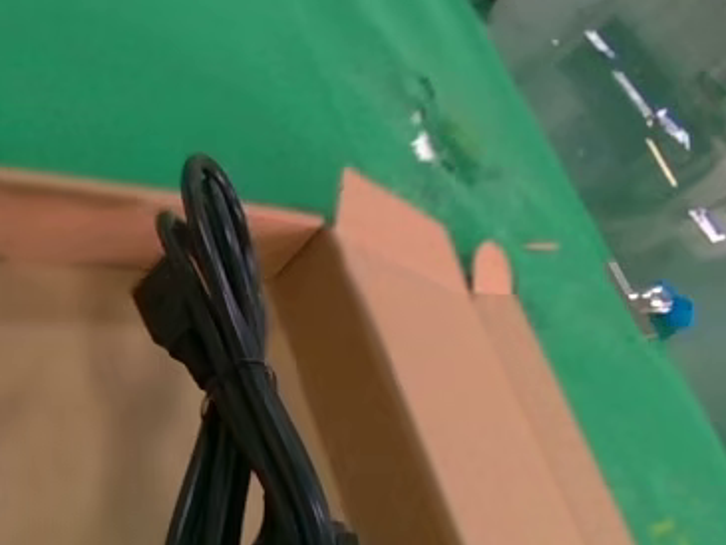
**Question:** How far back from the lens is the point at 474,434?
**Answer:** 40.3 centimetres

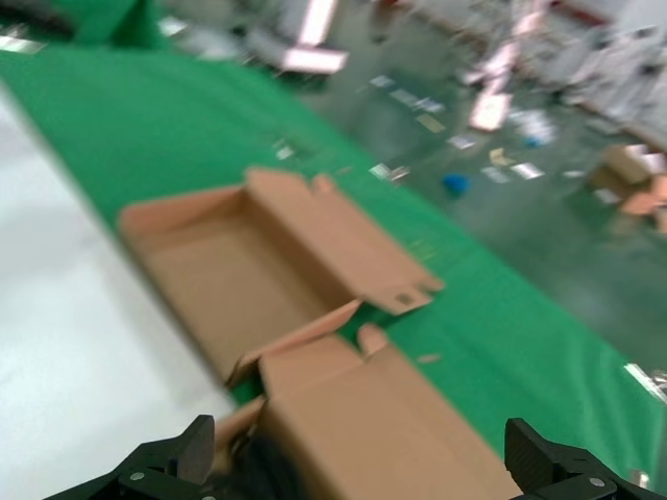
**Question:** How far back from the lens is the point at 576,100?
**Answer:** 579.3 centimetres

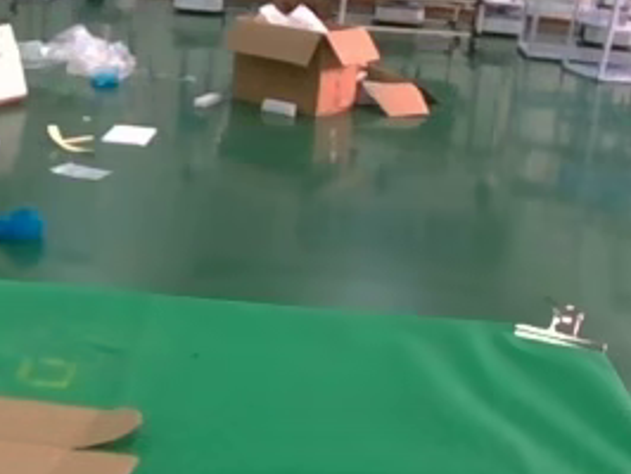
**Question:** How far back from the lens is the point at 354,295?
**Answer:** 272.9 centimetres

